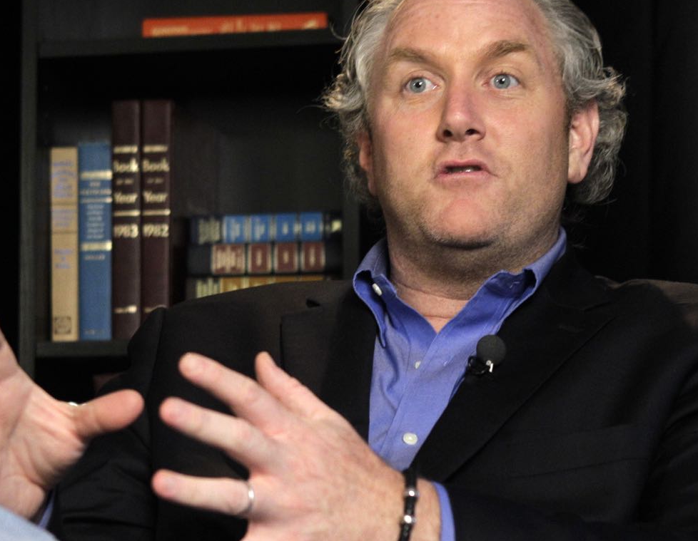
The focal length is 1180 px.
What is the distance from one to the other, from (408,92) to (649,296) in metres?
0.50

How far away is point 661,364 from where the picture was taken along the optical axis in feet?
4.83

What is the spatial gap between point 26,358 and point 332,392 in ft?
2.67

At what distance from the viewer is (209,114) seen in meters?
2.51

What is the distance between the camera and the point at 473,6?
1.85m

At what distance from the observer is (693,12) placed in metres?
2.12

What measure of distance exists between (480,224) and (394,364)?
9.3 inches

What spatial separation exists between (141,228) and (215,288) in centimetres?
17

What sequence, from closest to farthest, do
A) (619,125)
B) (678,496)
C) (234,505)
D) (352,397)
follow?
1. (234,505)
2. (678,496)
3. (352,397)
4. (619,125)

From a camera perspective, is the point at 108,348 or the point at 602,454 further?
the point at 108,348

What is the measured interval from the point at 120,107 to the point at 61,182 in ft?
0.62

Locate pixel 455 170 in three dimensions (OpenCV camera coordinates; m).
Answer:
(0.15, -0.14, 1.71)

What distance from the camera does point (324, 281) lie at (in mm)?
1835

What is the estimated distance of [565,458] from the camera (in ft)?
4.64

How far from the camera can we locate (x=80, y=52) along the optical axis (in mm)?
2186

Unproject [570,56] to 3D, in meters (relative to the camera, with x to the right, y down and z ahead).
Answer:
(0.36, -0.35, 1.92)

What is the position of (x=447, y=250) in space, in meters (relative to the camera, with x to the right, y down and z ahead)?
(0.14, -0.03, 1.73)

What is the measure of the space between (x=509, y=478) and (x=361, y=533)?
1.42 feet

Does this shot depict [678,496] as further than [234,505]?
Yes

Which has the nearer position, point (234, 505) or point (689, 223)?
point (234, 505)

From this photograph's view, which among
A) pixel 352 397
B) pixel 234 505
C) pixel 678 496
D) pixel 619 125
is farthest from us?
pixel 619 125

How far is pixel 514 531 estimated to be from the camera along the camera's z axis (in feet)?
3.70

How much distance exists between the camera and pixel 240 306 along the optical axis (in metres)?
1.76
